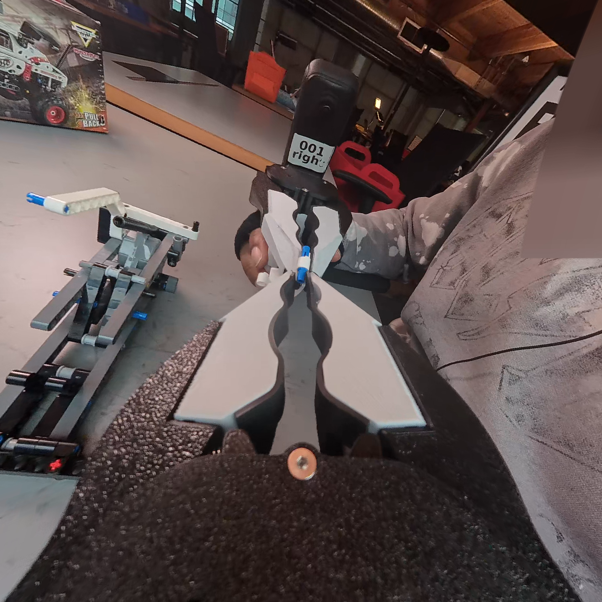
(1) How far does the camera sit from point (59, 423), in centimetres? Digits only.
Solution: 13.7
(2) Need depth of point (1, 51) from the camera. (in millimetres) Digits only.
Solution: 304
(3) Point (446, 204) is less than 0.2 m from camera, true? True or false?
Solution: False
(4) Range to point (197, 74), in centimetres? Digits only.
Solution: 127.2
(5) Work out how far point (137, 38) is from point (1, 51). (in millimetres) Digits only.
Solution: 3535
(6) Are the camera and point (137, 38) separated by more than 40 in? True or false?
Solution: True
